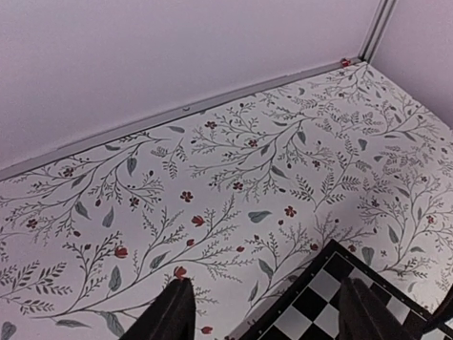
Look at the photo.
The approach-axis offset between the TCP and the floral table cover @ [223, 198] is 28.7 cm.
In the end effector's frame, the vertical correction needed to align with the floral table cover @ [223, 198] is 18.3 cm down.
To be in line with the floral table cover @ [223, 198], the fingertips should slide 5.9 cm left.
